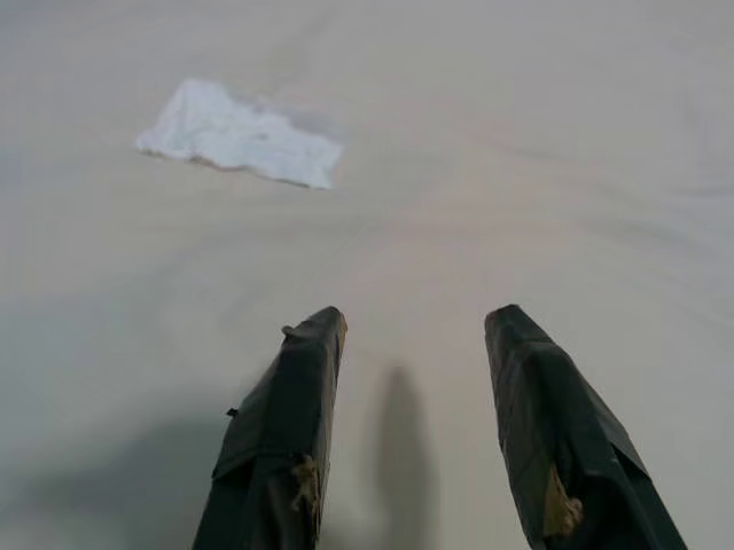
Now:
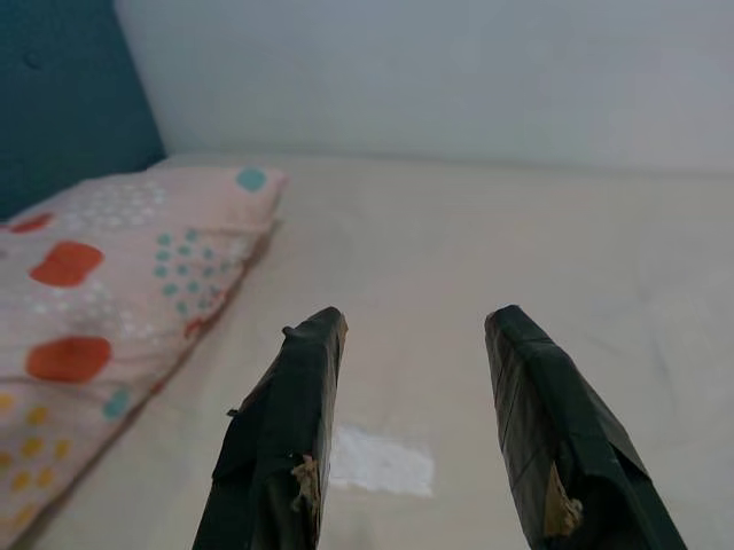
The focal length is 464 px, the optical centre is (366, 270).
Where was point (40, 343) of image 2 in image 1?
out of view
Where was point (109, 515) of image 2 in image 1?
out of view
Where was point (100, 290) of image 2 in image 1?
out of view
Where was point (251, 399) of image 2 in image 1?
on the gripper
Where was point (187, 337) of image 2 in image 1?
out of view
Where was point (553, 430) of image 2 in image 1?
on the gripper
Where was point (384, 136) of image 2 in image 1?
out of view
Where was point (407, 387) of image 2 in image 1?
[319, 60]
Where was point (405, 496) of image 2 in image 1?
[285, 175]
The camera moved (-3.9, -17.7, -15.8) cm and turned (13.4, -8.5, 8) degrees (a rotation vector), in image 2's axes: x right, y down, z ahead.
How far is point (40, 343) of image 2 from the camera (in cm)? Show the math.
Match in image 1: out of view, so can't triangulate
Depth ≈ 38.9 cm
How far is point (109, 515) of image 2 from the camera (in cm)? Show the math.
Match in image 1: out of view, so can't triangulate
Depth ≈ 38.9 cm
